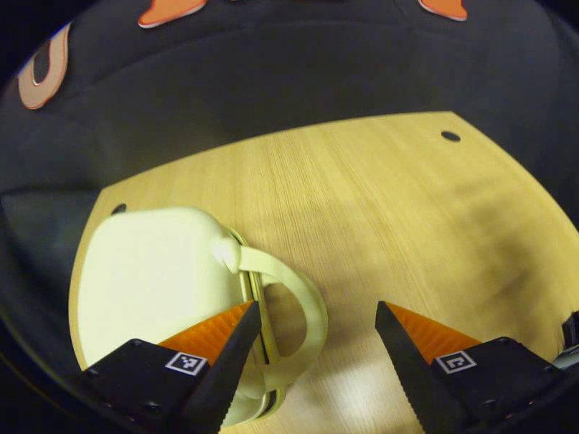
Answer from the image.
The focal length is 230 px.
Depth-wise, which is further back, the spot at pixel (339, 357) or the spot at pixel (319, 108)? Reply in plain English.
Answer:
The more distant is the spot at pixel (319, 108).
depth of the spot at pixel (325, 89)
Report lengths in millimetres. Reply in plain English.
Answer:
409 mm from the camera.
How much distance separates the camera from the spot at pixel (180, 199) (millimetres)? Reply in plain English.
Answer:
It's roughly 470 mm from the lens.
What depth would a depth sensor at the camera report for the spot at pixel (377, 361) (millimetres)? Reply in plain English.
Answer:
The spot at pixel (377, 361) sits about 227 mm away.
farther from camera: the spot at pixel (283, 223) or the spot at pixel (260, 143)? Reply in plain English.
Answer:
the spot at pixel (260, 143)
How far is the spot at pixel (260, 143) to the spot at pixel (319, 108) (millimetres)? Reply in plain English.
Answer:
Roughly 174 mm in a straight line.
